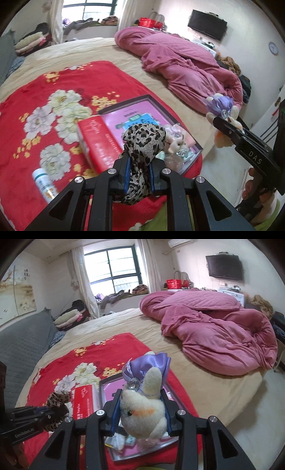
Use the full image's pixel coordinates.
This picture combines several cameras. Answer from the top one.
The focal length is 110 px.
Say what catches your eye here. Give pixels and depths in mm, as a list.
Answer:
- red flowered blanket [71,85]: 424 mm
- tray [124,104]: 396 mm
- leopard scarf [142,140]: 96 mm

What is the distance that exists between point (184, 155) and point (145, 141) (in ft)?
0.613

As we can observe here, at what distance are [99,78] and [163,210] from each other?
0.602 m

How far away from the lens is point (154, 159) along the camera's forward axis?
3.77 inches

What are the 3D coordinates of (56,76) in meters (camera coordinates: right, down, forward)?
(-0.455, -0.243, 0.423)

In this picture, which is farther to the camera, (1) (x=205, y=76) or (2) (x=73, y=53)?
(2) (x=73, y=53)

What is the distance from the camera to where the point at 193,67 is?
51.3 centimetres

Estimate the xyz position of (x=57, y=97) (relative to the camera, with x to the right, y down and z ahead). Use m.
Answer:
(-0.351, -0.104, 0.360)

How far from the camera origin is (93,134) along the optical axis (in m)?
0.222

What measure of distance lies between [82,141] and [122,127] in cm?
15.6

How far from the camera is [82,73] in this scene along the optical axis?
0.489 metres

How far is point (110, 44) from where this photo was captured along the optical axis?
39.66 inches

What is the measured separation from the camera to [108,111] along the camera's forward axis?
14.25 inches

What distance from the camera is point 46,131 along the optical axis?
26.4 cm

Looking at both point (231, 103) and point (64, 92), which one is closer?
point (231, 103)

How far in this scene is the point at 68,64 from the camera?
1.849 ft

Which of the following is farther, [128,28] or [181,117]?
[128,28]

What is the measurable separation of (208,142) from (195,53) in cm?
64.7
